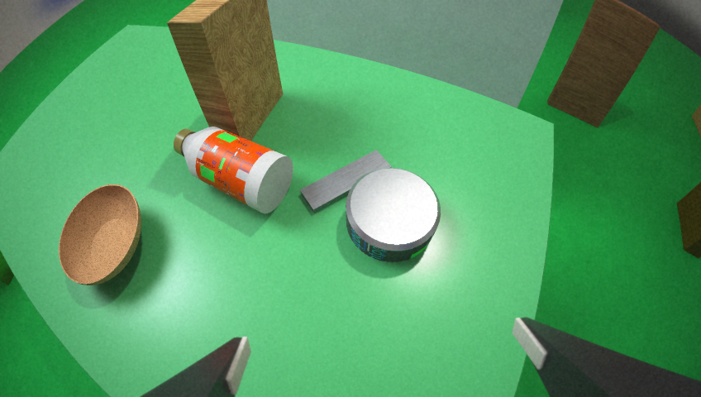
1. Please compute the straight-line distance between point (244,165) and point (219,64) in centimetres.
about 9.6 centimetres
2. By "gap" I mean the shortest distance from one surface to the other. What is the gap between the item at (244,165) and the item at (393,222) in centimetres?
about 6.4 centimetres
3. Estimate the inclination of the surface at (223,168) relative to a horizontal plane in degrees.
about 38°
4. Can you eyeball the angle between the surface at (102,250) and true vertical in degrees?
about 90°
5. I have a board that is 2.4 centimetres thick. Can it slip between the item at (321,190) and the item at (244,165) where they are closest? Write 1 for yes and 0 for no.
0
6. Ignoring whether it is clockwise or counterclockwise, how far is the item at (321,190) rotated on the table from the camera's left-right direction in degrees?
about 33°
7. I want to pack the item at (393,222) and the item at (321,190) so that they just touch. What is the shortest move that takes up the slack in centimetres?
about 0.6 centimetres
